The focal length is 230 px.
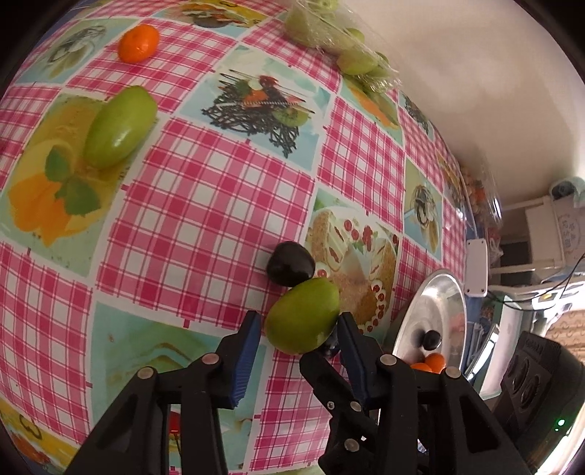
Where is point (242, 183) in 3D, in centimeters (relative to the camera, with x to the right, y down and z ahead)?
(-3.6, -4.9, 14.2)

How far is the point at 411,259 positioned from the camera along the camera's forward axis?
237 millimetres

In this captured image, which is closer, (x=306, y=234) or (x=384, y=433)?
(x=384, y=433)

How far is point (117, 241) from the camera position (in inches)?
3.87

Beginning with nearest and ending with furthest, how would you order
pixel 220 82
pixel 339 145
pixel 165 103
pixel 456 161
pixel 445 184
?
pixel 165 103 → pixel 220 82 → pixel 339 145 → pixel 445 184 → pixel 456 161

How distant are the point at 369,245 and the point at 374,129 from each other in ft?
0.49

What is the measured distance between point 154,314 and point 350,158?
0.679ft

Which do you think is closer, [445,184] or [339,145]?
[339,145]

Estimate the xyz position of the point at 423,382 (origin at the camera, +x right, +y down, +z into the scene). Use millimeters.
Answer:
(49, 48, 67)

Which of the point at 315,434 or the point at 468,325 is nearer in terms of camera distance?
the point at 315,434

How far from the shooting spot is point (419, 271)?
0.25m

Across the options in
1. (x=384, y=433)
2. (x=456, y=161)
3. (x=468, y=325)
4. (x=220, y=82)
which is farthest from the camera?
(x=456, y=161)

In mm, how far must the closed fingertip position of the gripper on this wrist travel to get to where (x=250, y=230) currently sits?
61

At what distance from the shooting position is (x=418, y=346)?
0.788ft

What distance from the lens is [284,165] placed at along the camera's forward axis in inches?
6.26

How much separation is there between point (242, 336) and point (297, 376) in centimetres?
8.3

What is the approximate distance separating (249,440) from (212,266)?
13.1 centimetres

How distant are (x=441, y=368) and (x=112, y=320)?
335 millimetres

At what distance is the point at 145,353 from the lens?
3.93 inches

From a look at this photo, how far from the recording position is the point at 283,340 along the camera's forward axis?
117 millimetres

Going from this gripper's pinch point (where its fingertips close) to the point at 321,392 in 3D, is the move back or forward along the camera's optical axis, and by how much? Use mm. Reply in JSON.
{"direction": "back", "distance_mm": 25}

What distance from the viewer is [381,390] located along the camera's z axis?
65mm

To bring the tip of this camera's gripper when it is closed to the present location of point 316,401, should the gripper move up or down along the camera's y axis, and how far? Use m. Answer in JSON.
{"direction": "down", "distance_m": 0.083}

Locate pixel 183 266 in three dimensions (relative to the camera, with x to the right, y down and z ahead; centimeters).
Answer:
(-6.6, 0.5, 11.9)

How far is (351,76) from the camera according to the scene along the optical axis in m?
0.22

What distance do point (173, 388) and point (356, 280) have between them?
16.1 cm

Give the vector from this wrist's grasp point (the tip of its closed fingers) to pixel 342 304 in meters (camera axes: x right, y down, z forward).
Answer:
(0.038, 0.004, 0.047)
